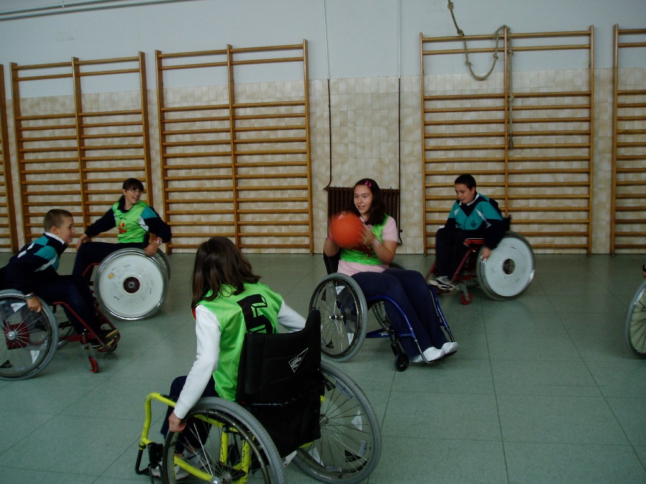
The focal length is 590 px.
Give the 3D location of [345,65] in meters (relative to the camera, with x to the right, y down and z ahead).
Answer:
(0.23, -1.85, 6.17)

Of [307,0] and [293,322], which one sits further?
[307,0]

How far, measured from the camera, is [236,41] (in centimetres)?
632

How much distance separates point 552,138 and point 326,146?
2296 mm

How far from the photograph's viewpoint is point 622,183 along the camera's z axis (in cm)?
579

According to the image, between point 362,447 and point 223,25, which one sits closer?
point 362,447

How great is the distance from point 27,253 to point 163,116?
385cm

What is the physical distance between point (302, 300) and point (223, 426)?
8.87 ft

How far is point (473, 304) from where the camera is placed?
13.8 feet

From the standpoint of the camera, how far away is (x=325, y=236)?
6465 millimetres

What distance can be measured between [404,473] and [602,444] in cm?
75

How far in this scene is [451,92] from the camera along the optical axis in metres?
5.97

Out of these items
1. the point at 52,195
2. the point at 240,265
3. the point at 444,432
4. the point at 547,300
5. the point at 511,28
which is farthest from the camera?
the point at 52,195

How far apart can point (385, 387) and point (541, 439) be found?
2.54 ft

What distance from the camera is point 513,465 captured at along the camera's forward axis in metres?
2.02

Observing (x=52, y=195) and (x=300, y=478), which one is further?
(x=52, y=195)

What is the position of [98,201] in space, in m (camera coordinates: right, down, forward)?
(-2.55, -0.45, 6.69)

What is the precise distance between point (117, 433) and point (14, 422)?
507mm

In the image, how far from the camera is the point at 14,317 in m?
2.93

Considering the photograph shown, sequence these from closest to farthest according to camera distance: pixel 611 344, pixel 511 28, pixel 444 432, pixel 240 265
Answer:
pixel 240 265 < pixel 444 432 < pixel 611 344 < pixel 511 28

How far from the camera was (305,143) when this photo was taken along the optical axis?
6.33 m

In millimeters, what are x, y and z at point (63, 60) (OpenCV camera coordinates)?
(-2967, -2073, 6730)

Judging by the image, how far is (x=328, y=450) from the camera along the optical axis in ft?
7.03
